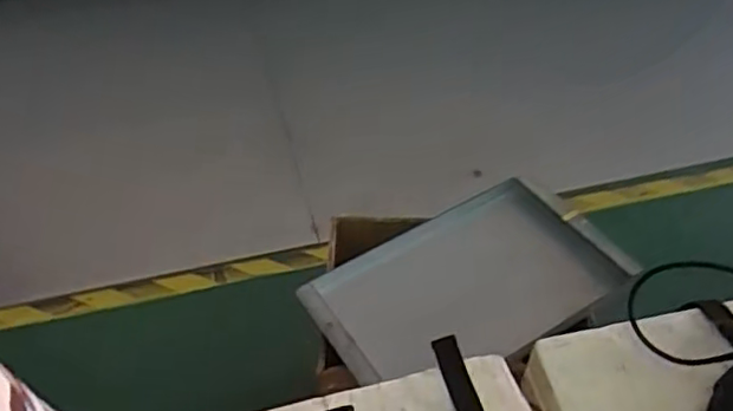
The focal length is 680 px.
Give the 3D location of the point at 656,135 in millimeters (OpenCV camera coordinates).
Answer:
(649, -157, 1532)

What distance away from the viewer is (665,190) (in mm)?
1498

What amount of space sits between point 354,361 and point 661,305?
337mm

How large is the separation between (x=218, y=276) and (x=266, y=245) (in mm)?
129

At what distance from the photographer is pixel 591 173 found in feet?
5.20

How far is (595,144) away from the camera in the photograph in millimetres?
1490

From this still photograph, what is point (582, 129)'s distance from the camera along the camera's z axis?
1422 mm

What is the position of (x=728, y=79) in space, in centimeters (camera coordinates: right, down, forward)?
(78.4, -27.3, 148.2)

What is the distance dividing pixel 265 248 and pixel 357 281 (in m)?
0.52

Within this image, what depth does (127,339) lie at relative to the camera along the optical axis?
1.28 meters

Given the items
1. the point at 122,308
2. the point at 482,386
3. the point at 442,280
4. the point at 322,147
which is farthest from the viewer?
the point at 122,308

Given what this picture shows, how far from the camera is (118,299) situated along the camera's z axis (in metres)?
1.25

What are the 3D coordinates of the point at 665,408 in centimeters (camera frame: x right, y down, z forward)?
(26.6, 18.1, 61.1)

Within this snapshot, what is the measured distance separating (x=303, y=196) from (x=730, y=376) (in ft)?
2.55

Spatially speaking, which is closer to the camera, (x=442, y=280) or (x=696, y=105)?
(x=442, y=280)

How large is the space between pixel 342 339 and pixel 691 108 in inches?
42.53

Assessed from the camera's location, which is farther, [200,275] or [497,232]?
[200,275]

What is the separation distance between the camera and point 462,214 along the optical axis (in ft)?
3.00

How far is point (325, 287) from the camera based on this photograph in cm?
86.7

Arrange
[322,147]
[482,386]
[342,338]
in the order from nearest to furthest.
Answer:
[482,386], [342,338], [322,147]

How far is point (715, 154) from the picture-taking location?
5.403 ft

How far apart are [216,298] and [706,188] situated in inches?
42.59

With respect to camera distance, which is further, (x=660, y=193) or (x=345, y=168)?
(x=660, y=193)
